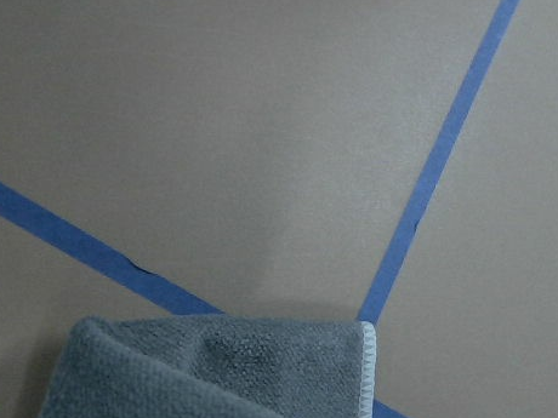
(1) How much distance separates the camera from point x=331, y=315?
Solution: Point x=331, y=315 sits about 24.2 cm away.
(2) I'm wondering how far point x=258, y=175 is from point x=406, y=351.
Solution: Best guess: 10.3 cm.
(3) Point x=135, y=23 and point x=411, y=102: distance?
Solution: They're about 13.2 cm apart.
